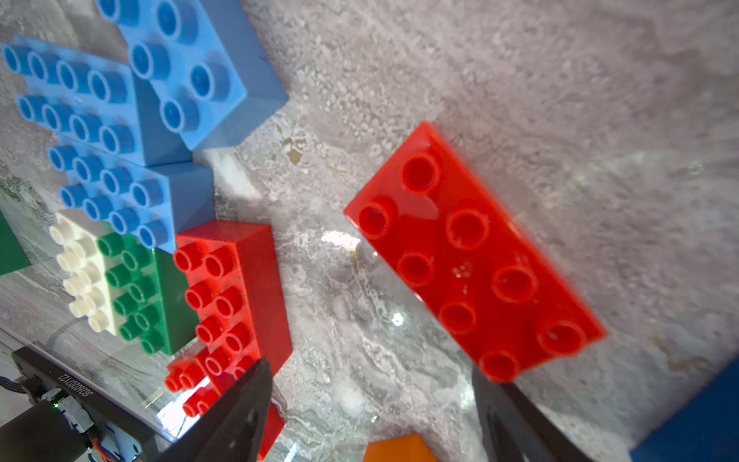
Prompt: how far away is point (x=526, y=36) from the camera in this shot
(Unit: m)
Response: 0.063

Prompt: depth check: point (x=592, y=351) beyond point (x=291, y=375)? (Y/N)
Response: N.

Prompt: How far does point (x=131, y=357) lie from the point of view of this shot in m?
Response: 0.198

Prompt: Tell me the distance between the camera and point (x=509, y=141). (Unit: m)
Response: 0.071

